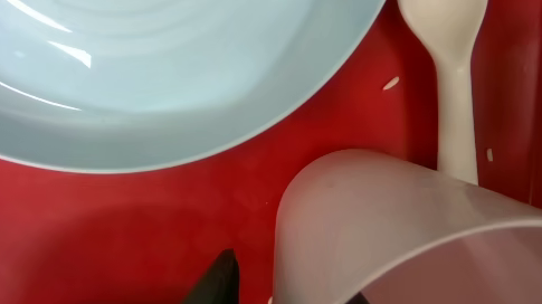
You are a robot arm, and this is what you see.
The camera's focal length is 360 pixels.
Input: Tapping the round plate at (123, 50) on its left edge sends it which way, toward the centre or away from the centre of the image?
(A) toward the centre
(B) away from the centre
Output: (A)
Input: Suppose the image is mirrored across its horizontal midline. Is the round plate at (123, 50) then right or left of centre?
(A) right
(B) left
Output: (B)
